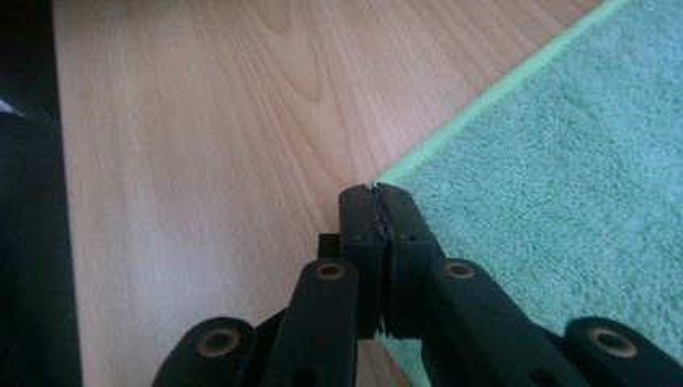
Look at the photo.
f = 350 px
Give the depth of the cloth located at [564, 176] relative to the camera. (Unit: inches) 4.7 in
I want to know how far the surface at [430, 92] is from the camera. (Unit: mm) 136 mm
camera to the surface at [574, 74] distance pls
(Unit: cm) 13.3 cm
